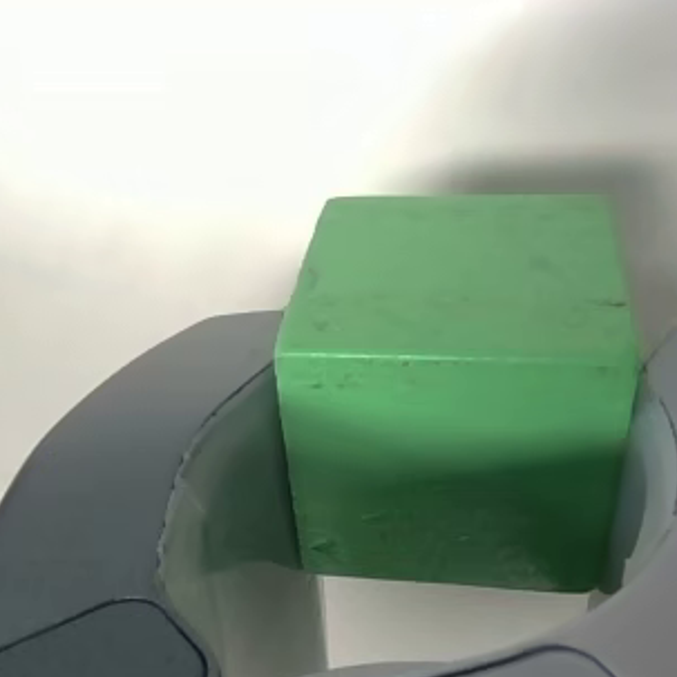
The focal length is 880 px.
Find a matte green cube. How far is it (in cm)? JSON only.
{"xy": [463, 389], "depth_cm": 9.5}
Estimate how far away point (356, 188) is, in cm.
18.1
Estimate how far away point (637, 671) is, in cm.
6.0
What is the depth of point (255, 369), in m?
0.103
